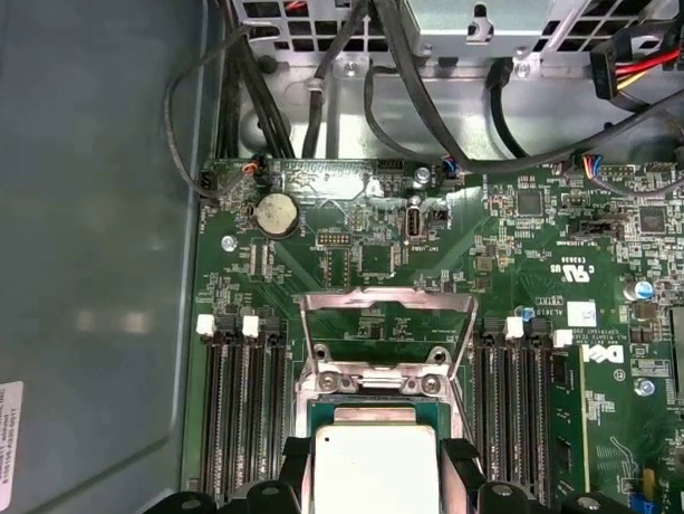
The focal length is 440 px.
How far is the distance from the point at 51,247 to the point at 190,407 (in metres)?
0.112

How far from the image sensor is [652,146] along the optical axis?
0.754ft

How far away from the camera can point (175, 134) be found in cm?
19.8

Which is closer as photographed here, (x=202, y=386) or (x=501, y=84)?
(x=202, y=386)

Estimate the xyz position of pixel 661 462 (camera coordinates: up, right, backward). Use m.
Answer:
(-0.091, 0.142, -0.191)

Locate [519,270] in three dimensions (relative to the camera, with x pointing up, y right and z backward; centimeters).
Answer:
(-0.7, 8.4, -20.9)

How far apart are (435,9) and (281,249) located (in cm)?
12.1

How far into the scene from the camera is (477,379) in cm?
19.9

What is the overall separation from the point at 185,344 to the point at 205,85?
131mm

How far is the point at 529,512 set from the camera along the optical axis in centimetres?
9.3

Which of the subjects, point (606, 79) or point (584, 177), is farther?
point (584, 177)

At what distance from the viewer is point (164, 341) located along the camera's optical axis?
0.190 meters

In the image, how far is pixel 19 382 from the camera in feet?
0.355

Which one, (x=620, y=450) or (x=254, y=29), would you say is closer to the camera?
(x=620, y=450)

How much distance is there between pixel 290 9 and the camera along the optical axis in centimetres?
20.8

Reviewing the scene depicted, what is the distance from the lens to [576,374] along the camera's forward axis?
0.563ft

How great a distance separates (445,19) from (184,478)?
8.45 inches
